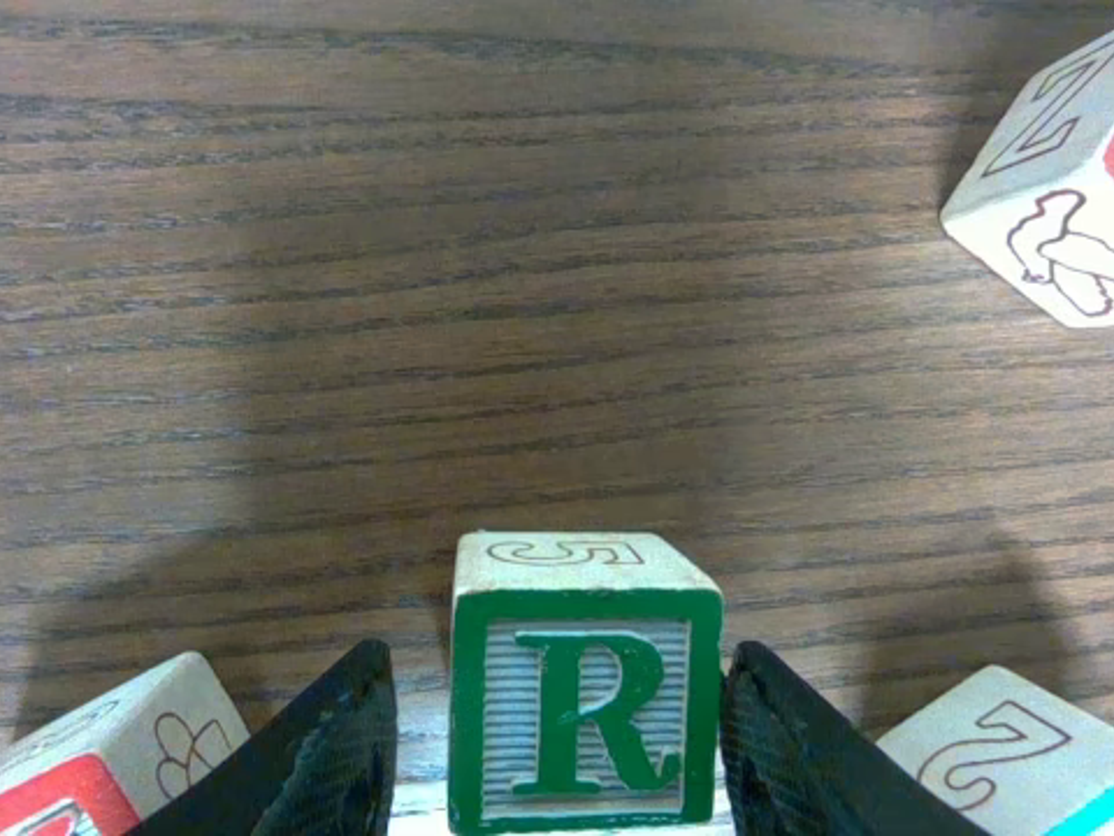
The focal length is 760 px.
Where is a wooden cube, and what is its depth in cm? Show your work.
Location: (586, 676)
Edge pixels: (451, 682), (720, 682)
Apparent size = 720 - 451 = 269 px
Real size ~ 2.9 cm
Distance = focal length * real size / apparent size = 760 * 2.9 / 269 = 8.2 cm
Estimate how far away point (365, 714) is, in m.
0.083
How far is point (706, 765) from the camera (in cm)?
8.1
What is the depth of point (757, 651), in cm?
8.6
